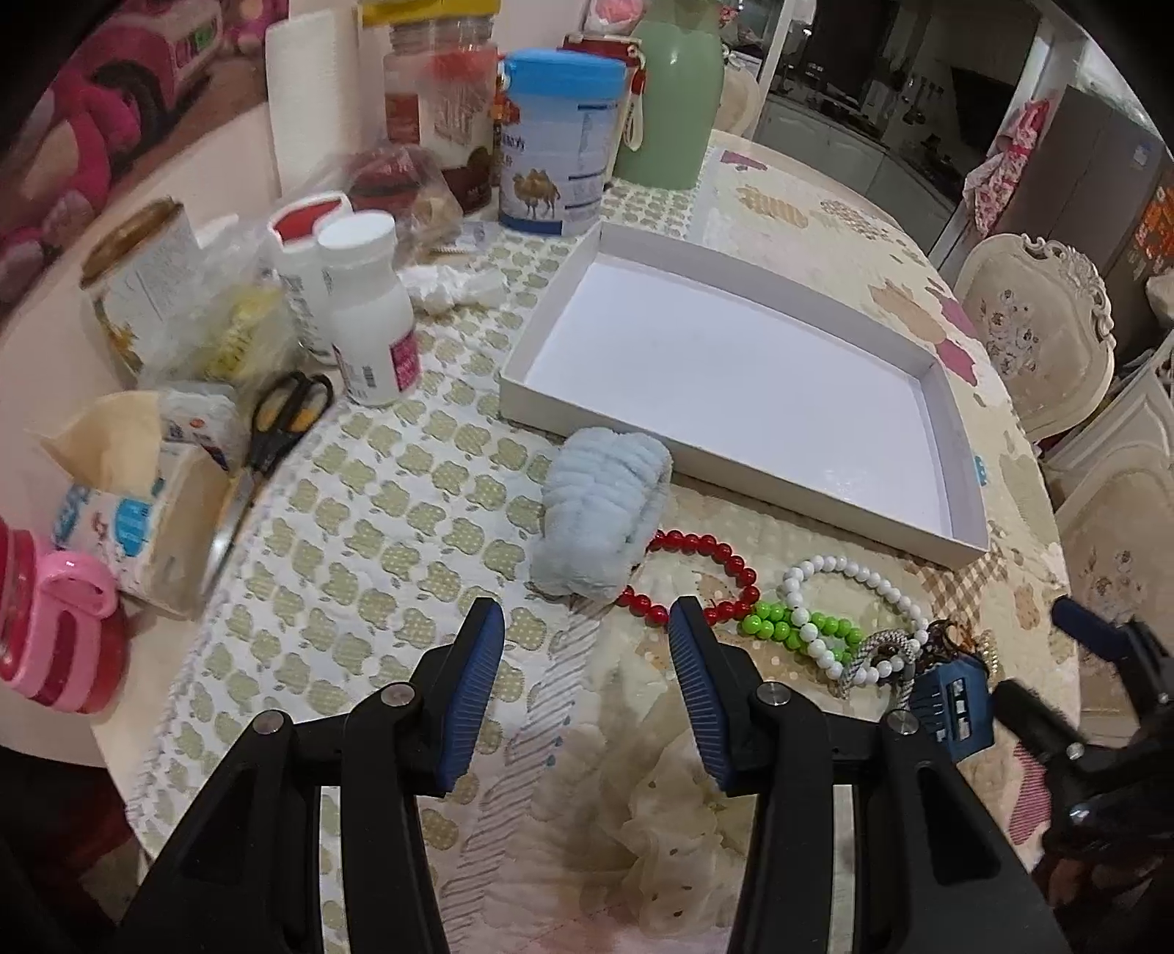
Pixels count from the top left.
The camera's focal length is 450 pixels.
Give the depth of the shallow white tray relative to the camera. Approximately 10.1 inches
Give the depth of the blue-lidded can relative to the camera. Approximately 11.0 inches
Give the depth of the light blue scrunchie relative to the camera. Approximately 7.3 inches
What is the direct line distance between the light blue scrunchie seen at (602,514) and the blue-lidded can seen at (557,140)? Approximately 12.0 inches
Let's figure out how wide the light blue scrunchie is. Approximately 2.2 inches
